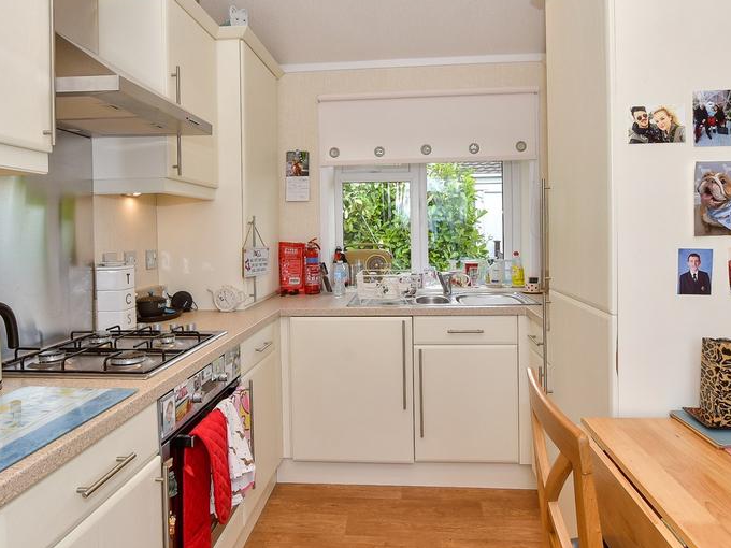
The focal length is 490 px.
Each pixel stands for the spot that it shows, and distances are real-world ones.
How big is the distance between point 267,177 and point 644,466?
2.32 m

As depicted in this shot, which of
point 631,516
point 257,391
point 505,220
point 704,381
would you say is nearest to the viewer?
point 631,516

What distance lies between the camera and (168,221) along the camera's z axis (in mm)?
2501

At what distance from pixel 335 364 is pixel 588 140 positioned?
5.28ft

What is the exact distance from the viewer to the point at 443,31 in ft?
8.68

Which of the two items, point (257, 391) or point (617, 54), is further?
point (257, 391)

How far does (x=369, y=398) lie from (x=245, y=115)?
157 centimetres

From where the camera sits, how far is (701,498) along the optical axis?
0.95m

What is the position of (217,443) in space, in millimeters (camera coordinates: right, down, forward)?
(-450, 510, 1542)

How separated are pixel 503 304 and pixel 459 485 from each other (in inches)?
37.8

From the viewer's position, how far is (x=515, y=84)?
9.54ft

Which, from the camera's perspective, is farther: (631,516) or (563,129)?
(563,129)

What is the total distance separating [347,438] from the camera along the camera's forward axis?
8.44 ft

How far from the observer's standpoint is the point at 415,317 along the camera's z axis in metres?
2.48

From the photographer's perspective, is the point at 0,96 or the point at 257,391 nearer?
the point at 0,96

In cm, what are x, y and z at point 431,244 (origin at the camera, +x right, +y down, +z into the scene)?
(44, -21, 323)

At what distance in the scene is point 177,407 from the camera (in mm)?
1437

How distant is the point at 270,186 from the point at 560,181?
1.73 metres

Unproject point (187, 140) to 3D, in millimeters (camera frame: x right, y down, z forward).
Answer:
(-772, -588, 2097)

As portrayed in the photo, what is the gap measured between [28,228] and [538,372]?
2.10 metres

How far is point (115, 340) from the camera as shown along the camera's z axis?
1798mm

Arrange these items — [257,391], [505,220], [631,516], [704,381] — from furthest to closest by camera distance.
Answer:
[505,220], [257,391], [704,381], [631,516]

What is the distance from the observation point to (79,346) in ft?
5.60
